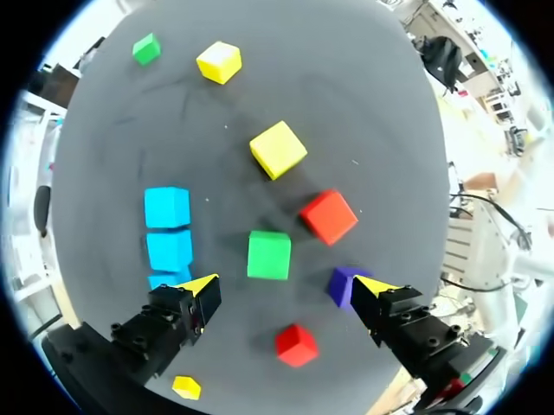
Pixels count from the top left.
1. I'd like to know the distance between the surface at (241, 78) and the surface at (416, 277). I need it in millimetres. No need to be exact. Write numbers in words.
Three hundred six millimetres
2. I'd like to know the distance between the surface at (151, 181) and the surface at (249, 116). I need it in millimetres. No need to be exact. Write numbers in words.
One hundred fourteen millimetres
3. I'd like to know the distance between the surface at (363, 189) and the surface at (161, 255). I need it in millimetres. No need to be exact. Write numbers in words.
One hundred eighty-eight millimetres
